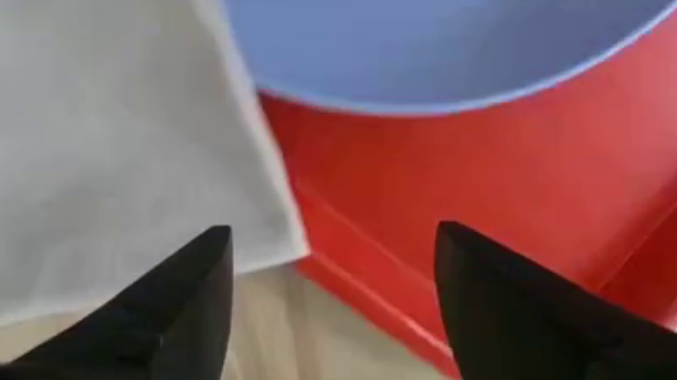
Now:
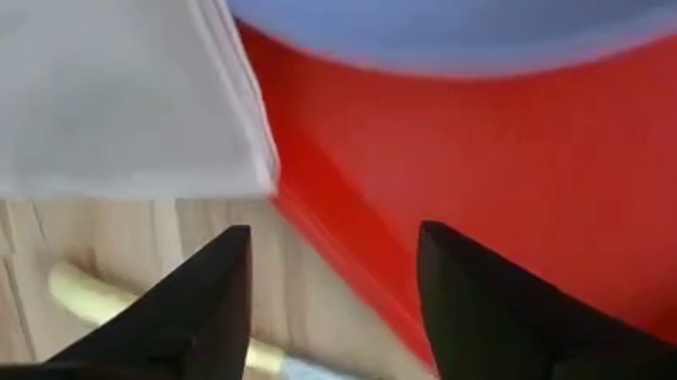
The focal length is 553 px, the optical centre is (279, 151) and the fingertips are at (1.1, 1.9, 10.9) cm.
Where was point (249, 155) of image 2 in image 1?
[287, 223]
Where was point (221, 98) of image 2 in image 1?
[255, 167]
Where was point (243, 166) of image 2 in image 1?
[279, 235]
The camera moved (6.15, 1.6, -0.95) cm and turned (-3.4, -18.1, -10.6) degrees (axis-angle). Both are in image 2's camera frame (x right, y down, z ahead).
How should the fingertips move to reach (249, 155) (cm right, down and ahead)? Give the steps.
Match in image 1: (287, 223)
Lens distortion: small
With the camera's turn undone = (287, 223) rotated by (3.4, 18.1, 10.6) degrees = (456, 210)
Disparity in x = 456 - 249 = 207 px
Pixels from centre = 456 - 279 = 177 px
Depth = (focal length · move right - pixels from centre · move ahead) / disparity = (553 · 6.15 - 177 · (-0.95)) / 207 = (3400.95 - (-168.15)) / 207 = 3569.1 / 207 = 17.2 cm
Right of the camera = (x - centre x) · depth / focal length = (249 - 279) · 17.2 / 553 = -0.9 cm
Down from the camera = (y - centre y) · depth / focal length = (155 - 151) · 17.2 / 553 = 0.1 cm
Offset = (right, down, depth) - fingertips = (-0.9, 0.1, 17.2) - (1.1, 1.9, 10.9) = (-2.0, -1.8, 6.3) cm
Would closing now pinch that exact spot? no
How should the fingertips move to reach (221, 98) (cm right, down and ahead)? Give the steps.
Match in image 1: (255, 167)
Lens distortion: small
With the camera's turn undone = (255, 167) rotated by (3.4, 18.1, 10.6) degrees = (433, 146)
Disparity in x = 433 - 221 = 212 px
Pixels from centre = 433 - 279 = 154 px
Depth = (focal length · move right - pixels from centre · move ahead) / disparity = (553 · 6.15 - 154 · (-0.95)) / 212 = (3400.95 - (-146.3)) / 212 = 3547.25 / 212 = 16.7 cm
Right of the camera = (x - centre x) · depth / focal length = (221 - 279) · 16.7 / 553 = -1.8 cm
Down from the camera = (y - centre y) · depth / focal length = (98 - 151) · 16.7 / 553 = -1.6 cm
Offset = (right, down, depth) - fingertips = (-1.8, -1.6, 16.7) - (1.1, 1.9, 10.9) = (-2.9, -3.5, 5.8) cm
Would closing now pinch that exact spot? no
